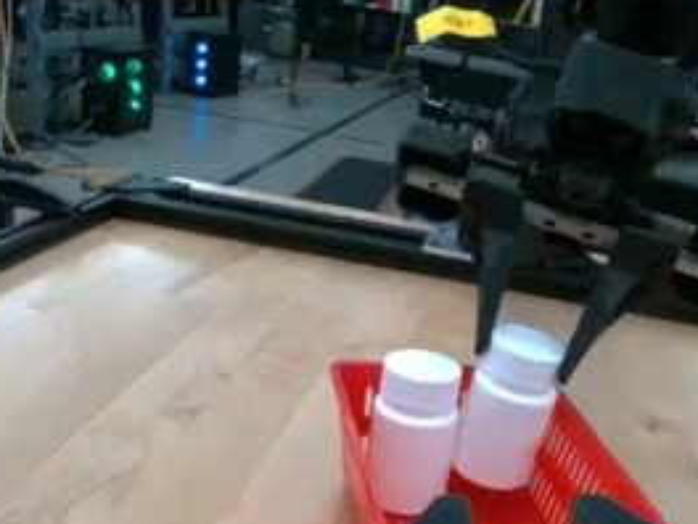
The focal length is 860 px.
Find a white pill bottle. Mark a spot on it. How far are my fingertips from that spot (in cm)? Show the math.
Where the fingertips would meet: pixel (514, 520), depth ≈ 11.0 cm
White pill bottle: pixel (514, 387), depth ≈ 37.7 cm
Forward = object depth - fingertip depth = 37.7 - 11.0 = 26.7 cm
Right of the fingertips ≈ 2.4 cm
Down from the fingertips ≈ -1.1 cm
Straight-line distance = √(forward² + right² + down²) = √(26.7² + 2.4² + (-1.1)²) = 26.8 cm
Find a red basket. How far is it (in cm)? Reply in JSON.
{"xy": [577, 469], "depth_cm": 38.0}
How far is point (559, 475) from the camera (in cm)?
39.9
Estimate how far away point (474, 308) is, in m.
0.684
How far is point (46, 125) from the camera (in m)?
3.660
